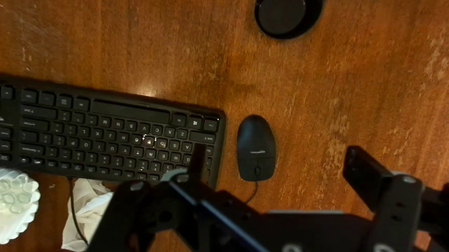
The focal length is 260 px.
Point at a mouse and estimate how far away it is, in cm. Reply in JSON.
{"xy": [256, 144], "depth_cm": 39.1}
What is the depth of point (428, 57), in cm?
39.4
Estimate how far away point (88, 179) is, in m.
0.408
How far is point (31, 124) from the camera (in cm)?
36.9
